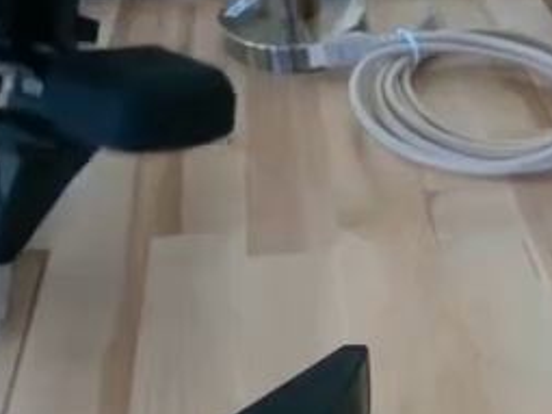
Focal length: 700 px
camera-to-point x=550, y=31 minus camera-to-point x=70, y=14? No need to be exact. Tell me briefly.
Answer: Around 18 centimeters deeper.
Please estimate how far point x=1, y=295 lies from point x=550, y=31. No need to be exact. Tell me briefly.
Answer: The distance is about 38 centimeters.
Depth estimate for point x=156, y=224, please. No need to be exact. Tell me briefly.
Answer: 36 centimeters, roughly.
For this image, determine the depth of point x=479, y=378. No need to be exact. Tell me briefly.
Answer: About 26 centimeters.
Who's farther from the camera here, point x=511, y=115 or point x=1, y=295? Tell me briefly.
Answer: Point x=511, y=115 is deeper.
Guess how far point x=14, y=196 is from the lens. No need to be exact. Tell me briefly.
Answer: It's roughly 30 centimeters from the lens.
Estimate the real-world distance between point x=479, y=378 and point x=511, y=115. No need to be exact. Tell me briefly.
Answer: They're about 19 centimeters apart.
